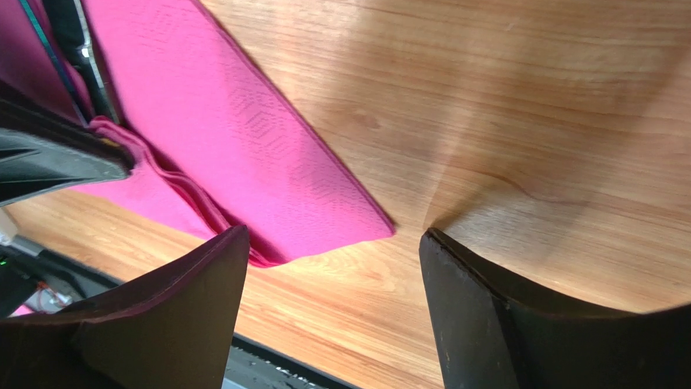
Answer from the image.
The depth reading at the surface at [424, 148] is 0.125m.
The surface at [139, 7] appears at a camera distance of 0.128m.
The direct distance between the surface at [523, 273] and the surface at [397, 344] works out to 0.110m.
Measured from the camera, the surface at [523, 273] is 0.148m away.
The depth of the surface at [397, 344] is 0.231m.
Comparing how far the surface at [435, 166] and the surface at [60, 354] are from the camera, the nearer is the surface at [60, 354].
